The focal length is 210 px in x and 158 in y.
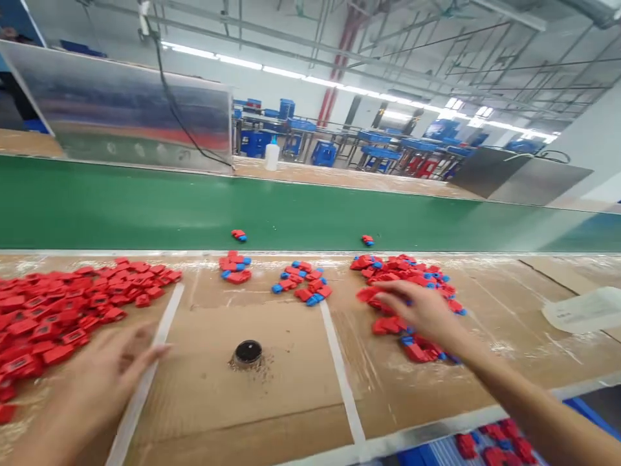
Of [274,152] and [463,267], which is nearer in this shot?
[463,267]

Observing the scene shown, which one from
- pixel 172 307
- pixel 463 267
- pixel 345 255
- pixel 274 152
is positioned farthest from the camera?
pixel 274 152

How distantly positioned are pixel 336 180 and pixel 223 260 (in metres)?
0.91

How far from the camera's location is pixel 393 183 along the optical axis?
1385 mm

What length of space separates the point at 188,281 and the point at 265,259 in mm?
174

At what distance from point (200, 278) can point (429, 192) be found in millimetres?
1503

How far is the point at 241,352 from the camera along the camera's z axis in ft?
0.89

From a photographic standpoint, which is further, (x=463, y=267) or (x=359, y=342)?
(x=463, y=267)

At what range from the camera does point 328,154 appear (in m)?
3.84

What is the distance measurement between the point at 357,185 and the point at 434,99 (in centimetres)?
1079.5

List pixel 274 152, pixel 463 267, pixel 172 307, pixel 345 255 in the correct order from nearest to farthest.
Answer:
pixel 172 307 < pixel 345 255 < pixel 463 267 < pixel 274 152

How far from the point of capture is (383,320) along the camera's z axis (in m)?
0.38

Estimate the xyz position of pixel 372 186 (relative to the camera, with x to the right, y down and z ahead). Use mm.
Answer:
(346, -340, 1186)

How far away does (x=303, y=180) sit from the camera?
1.05m

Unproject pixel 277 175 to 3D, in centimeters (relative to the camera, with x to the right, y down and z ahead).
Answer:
(-16.7, -38.1, 104.1)

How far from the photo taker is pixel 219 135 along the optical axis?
79.7 centimetres

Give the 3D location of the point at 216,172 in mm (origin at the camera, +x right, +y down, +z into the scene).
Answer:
(-420, -356, 913)

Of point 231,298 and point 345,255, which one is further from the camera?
point 345,255

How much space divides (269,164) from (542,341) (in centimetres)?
122.8

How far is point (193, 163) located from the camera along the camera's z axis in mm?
862

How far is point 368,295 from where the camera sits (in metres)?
0.34

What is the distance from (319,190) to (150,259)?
81.0cm

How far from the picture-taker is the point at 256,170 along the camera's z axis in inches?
41.91
